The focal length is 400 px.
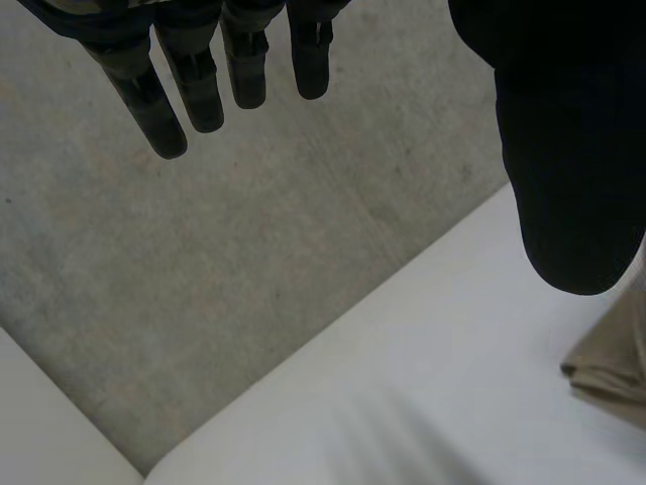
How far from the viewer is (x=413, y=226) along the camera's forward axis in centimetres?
74.0

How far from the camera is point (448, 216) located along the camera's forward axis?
0.754 meters

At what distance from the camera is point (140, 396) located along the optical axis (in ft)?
2.162

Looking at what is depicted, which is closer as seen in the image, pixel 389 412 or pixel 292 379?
pixel 389 412

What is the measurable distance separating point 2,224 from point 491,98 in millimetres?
865

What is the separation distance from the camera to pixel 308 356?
2.176ft

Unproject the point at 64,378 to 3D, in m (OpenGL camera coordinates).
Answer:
(-0.419, -0.214, -0.633)

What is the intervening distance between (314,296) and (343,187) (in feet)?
0.661

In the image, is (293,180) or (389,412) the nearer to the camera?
(389,412)

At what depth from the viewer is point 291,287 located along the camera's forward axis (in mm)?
699

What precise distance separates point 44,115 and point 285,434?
59.1cm

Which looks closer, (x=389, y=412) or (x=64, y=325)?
(x=389, y=412)

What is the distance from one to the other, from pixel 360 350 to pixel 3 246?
567 mm

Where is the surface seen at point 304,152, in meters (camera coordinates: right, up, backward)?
(-0.034, 0.163, -0.688)

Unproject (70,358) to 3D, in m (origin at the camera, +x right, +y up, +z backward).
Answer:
(-0.409, -0.181, -0.632)

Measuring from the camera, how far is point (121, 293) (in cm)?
64.2

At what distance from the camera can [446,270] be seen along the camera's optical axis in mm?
629

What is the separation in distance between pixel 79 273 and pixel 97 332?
0.101 m

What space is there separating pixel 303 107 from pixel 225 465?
0.569 m

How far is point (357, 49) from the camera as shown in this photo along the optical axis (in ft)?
2.280

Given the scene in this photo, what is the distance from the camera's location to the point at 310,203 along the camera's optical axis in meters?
0.696
